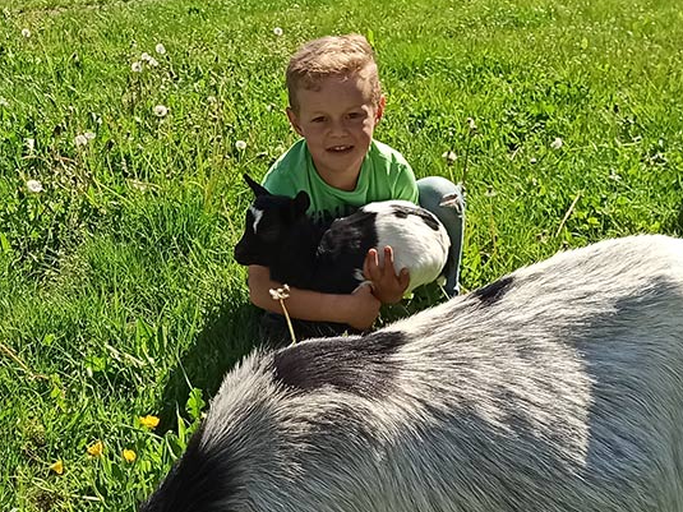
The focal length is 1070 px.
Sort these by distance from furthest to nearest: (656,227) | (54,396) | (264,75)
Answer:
(264,75) > (656,227) > (54,396)

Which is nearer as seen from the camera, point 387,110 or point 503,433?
point 503,433

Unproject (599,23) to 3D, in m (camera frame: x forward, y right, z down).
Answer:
(10.46, 2.29, -2.12)

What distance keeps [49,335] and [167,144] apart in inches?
86.6

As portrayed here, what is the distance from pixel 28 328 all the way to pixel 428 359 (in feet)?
7.55

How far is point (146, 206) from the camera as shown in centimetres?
500

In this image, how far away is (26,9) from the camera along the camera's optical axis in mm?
13156

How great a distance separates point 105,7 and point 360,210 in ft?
33.9

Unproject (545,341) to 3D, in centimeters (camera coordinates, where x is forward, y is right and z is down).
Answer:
(230, 41, 18)

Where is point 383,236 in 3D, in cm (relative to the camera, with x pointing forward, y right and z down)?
(366, 13, -6)

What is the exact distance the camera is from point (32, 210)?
16.3ft

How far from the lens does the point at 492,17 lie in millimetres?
10926

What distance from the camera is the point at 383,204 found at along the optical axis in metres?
3.83

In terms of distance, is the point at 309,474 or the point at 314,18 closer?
the point at 309,474

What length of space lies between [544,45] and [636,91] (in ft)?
6.20

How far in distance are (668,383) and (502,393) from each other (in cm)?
35

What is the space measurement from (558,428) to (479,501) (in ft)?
0.71

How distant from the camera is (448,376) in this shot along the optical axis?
2208 millimetres

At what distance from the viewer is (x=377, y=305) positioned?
3761mm

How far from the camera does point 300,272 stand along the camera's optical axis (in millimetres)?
3819

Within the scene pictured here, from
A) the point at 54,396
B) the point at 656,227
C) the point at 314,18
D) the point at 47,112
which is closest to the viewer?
the point at 54,396

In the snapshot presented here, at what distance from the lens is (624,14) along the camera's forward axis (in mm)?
10821

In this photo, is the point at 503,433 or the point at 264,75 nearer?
the point at 503,433
